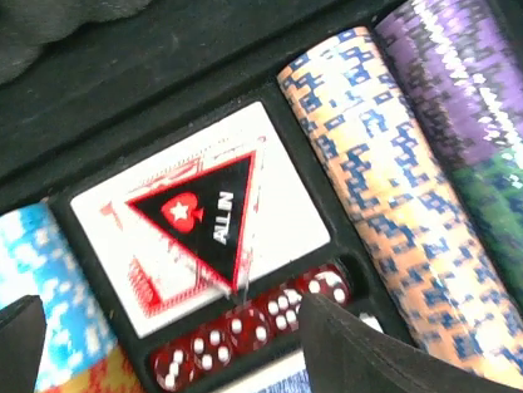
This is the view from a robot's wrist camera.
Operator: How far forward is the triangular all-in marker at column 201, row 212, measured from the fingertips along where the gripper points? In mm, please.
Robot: approx. 57 mm
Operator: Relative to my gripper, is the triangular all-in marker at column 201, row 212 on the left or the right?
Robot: right
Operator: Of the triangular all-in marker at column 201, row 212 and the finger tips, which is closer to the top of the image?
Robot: the triangular all-in marker at column 201, row 212
